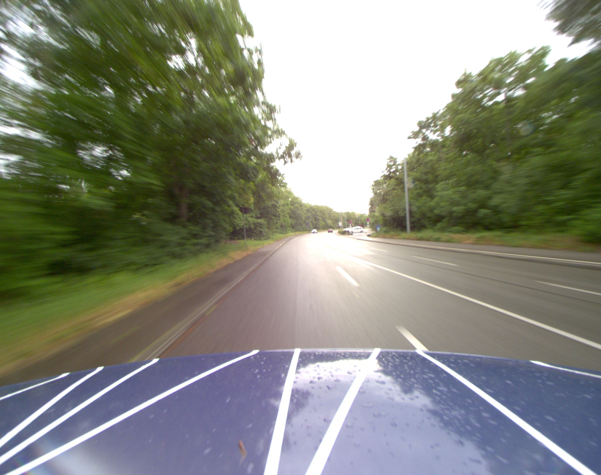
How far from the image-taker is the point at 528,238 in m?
12.7

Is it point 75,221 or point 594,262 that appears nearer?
point 75,221

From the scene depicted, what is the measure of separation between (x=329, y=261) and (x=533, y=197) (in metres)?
12.7

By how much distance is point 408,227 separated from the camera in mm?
26431

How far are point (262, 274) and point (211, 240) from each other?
5350 mm

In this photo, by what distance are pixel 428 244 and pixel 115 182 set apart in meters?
19.6

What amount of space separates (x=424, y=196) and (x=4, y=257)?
26.9m

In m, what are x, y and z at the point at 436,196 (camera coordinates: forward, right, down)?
(24.94, 14.30, -4.38)

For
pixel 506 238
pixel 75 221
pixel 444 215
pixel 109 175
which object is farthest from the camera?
pixel 444 215

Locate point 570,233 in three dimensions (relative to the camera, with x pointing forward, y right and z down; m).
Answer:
(12.12, 13.72, -0.21)

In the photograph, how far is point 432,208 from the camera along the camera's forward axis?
23.2 metres

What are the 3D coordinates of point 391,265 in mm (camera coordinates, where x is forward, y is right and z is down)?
(9985, 3839, 1174)

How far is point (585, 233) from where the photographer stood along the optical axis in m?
10.4

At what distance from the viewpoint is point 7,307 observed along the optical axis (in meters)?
4.44

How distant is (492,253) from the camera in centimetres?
1242

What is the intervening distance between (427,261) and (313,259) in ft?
18.0

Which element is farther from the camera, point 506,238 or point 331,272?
point 506,238

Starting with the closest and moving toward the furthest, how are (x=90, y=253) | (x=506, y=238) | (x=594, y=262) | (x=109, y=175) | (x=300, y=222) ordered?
1. (x=109, y=175)
2. (x=90, y=253)
3. (x=594, y=262)
4. (x=506, y=238)
5. (x=300, y=222)

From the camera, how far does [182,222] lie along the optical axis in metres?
13.1

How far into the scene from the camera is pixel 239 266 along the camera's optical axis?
1027 cm

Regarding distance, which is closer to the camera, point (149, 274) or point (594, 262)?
point (149, 274)

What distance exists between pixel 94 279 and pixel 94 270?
0.83ft

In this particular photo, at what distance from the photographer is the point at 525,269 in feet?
28.1
